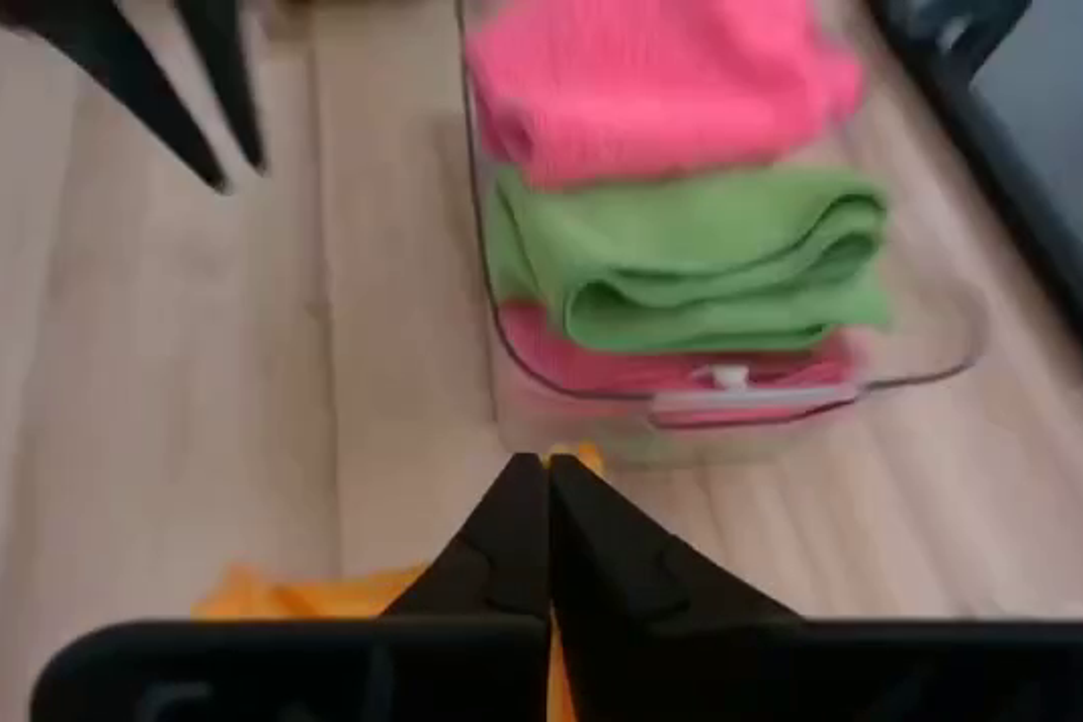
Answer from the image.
From where this photo was taken, how far away is the pink towel at (634, 87), in millimeters? Answer: About 268 mm.
Give the depth of the green towel at (711, 261) relative to the camera. In millimeters, please. Answer: About 242 mm.
From end to end, how long is the green towel at (711, 261), in millimeters? Answer: About 149 mm.
